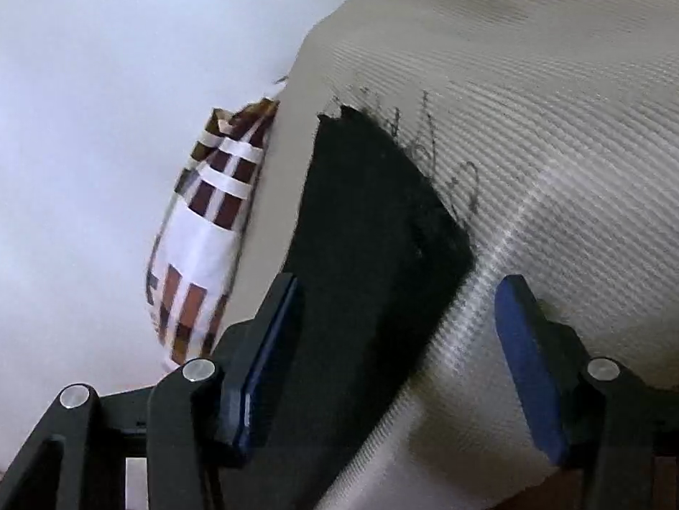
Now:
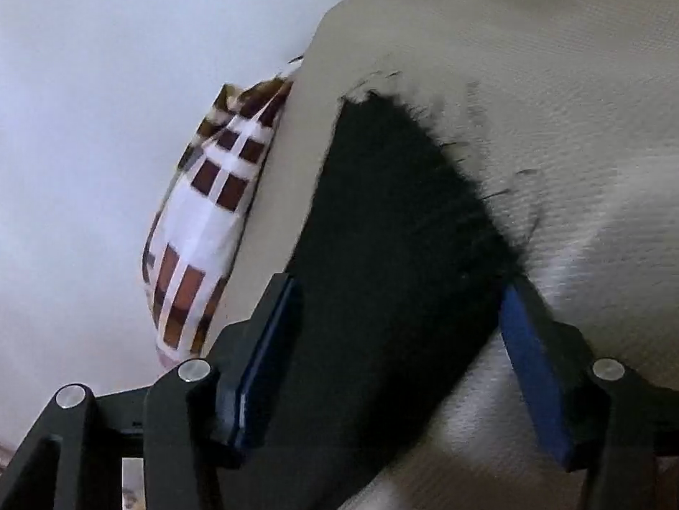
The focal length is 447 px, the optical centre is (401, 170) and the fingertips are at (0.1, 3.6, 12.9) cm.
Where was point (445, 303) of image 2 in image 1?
[415, 293]
